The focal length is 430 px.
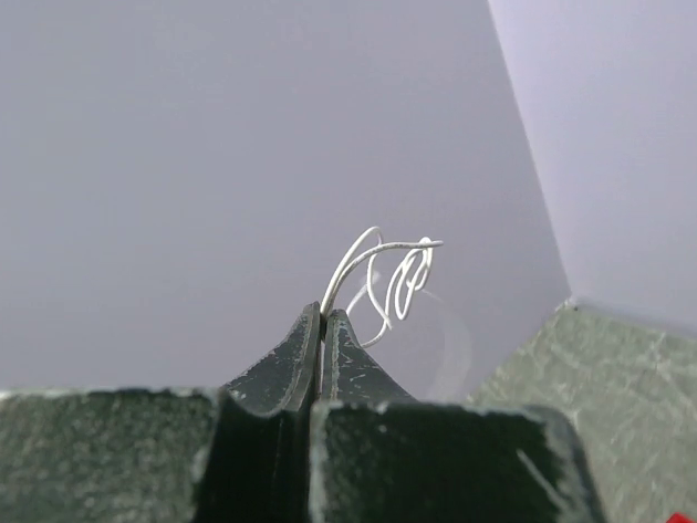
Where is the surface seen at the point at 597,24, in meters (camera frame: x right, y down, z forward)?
(0.382, -0.362, 0.660)

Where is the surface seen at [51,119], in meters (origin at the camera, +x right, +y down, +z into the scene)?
(-0.328, -0.156, 0.472)

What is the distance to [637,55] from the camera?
0.640m

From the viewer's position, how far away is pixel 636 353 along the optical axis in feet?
2.651

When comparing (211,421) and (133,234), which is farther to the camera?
(133,234)

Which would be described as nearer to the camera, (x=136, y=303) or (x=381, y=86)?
(x=136, y=303)

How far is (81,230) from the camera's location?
0.513 meters

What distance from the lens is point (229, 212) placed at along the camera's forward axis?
23.59 inches

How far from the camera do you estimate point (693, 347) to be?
0.768 m

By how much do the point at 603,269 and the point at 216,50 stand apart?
83.8 centimetres

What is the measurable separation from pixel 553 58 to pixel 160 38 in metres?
0.627

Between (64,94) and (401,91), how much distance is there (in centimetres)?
47.2

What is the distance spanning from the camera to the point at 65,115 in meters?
0.478

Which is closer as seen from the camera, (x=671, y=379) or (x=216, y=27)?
(x=216, y=27)

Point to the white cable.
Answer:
(389, 273)

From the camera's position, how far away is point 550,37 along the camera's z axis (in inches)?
28.58

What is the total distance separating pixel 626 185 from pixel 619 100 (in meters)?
0.153

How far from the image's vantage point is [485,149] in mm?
818
